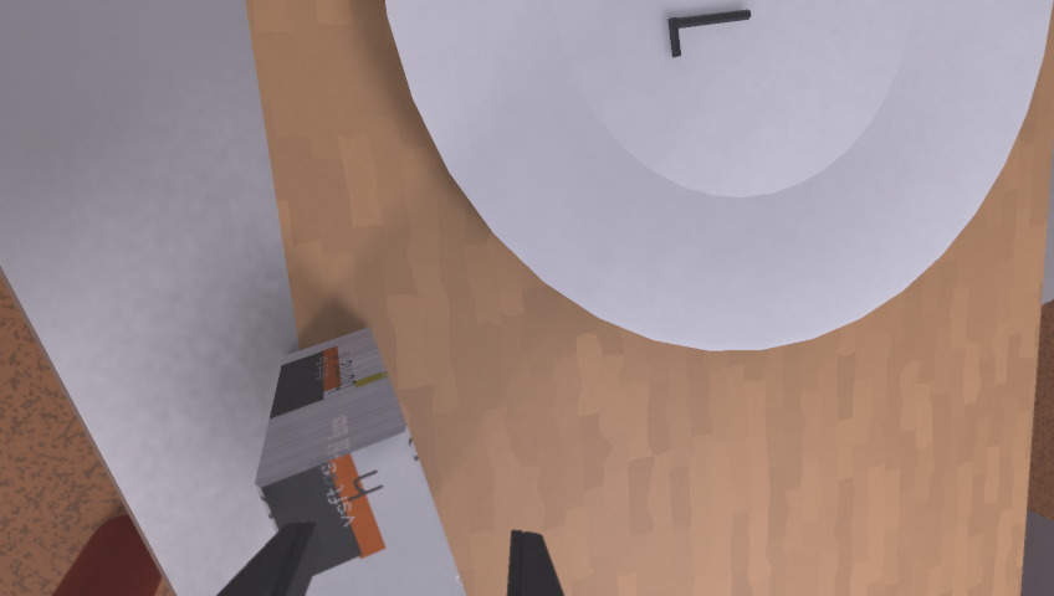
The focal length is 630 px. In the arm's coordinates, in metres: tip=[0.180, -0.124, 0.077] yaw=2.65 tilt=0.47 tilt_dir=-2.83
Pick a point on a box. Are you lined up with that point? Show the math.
Box: pixel (353, 476)
Going straight down, the gripper lands at: (405, 503)
Error right in the image ≈ -0.009 m
Error up in the image ≈ 0.006 m
Image right, in the arm's axes = (cos(yaw), sin(yaw)) = (cos(2.65), sin(2.65)) = (-0.882, 0.472)
Image up, in the arm's axes = (-sin(yaw), cos(yaw)) = (-0.472, -0.882)
Move = error right × image right + error up × image up = -0.009 × (-0.882, 0.472) + 0.006 × (-0.472, -0.882) = (0.005, -0.010) m
Target = tip + move = (0.180, -0.124) + (0.005, -0.010) = (0.185, -0.134) m
Length of the move = √(0.005² + (-0.010)²) = 0.011 m
Lined up (within 0.02 m)? 0.011 < 0.02, so yes
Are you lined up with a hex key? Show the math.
Hex key: pixel (701, 21)
Going straight down, the gripper lands at: (405, 503)
Error right in the image ≈ 0.111 m
Error up in the image ≈ 0.119 m
Image right, in the arm's axes = (cos(yaw), sin(yaw)) = (cos(2.65), sin(2.65)) = (-0.882, 0.472)
Image up, in the arm's axes = (-sin(yaw), cos(yaw)) = (-0.472, -0.882)
Move = error right × image right + error up × image up = 0.111 × (-0.882, 0.472) + 0.119 × (-0.472, -0.882) = (-0.154, -0.053) m
Target = tip + move = (0.180, -0.124) + (-0.154, -0.053) = (0.026, -0.177) m
Length of the move = √((-0.154)² + (-0.053)²) = 0.163 m
Lined up (within 0.02 m)? 0.163 ≥ 0.02, so no
